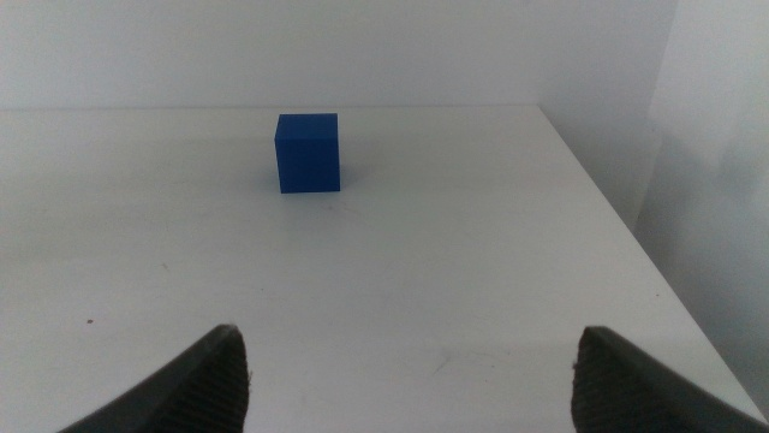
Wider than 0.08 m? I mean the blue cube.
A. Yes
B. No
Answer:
B
